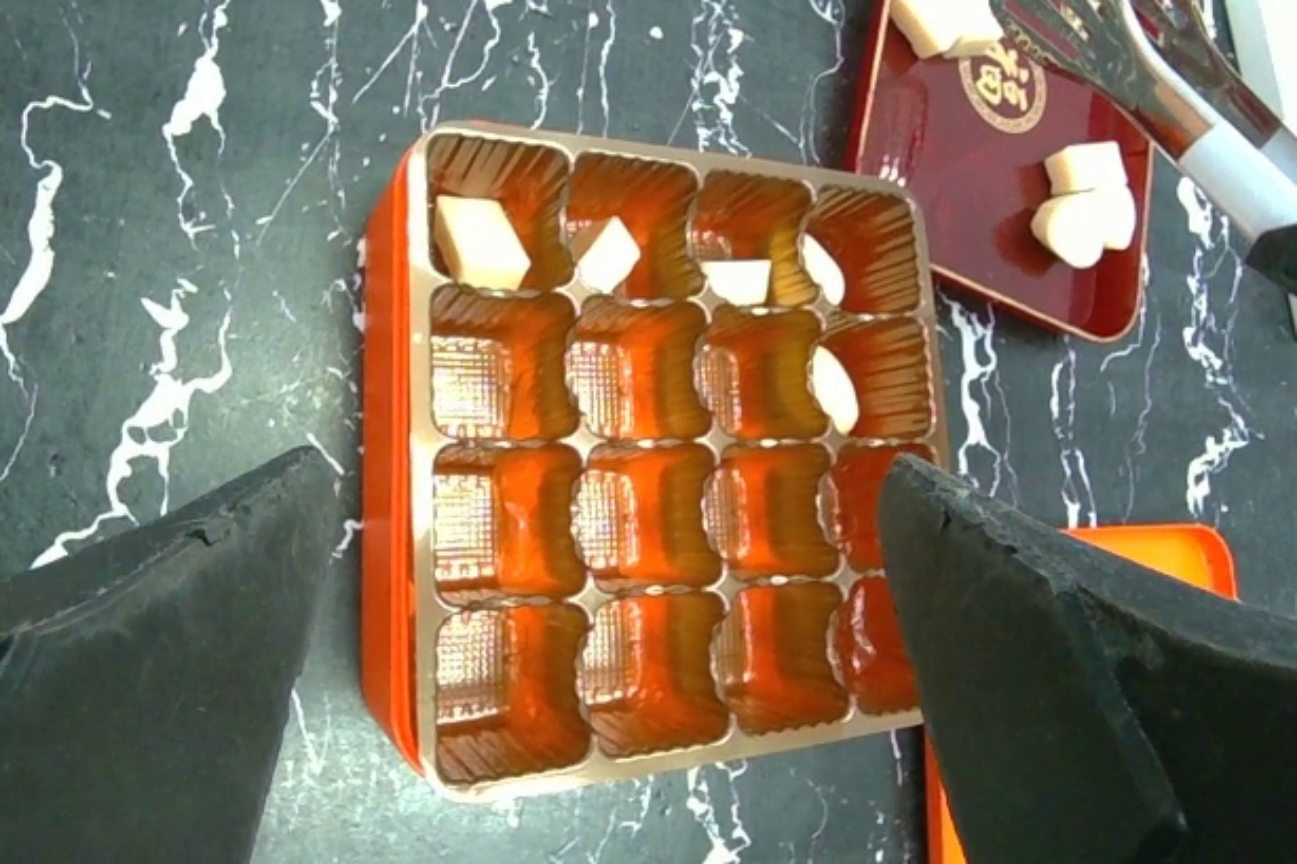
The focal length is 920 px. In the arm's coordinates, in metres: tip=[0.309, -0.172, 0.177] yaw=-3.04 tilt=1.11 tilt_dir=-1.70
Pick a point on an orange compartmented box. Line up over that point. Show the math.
Orange compartmented box: at (575, 685)
Spot straight below the gripper: (447, 496)
Offset right in the image ≈ 0.039 m
Offset up in the image ≈ -0.051 m
Image right, in the arm's axes = (cos(yaw), sin(yaw)) = (cos(-3.04), sin(-3.04)) = (-0.995, -0.101)
Image up, in the arm's axes = (-sin(yaw), cos(yaw)) = (0.101, -0.995)
Move = offset right × image right + offset up × image up = 0.039 × (-0.995, -0.101) + (-0.051) × (0.101, -0.995) = (-0.044, 0.047) m
Target = tip + move = (0.309, -0.172) + (-0.044, 0.047) = (0.265, -0.125) m
Distance to move = √((-0.044)² + 0.047²) = 0.064 m
Lined up already (within 0.02 m)? 0.064 ≥ 0.02, so no
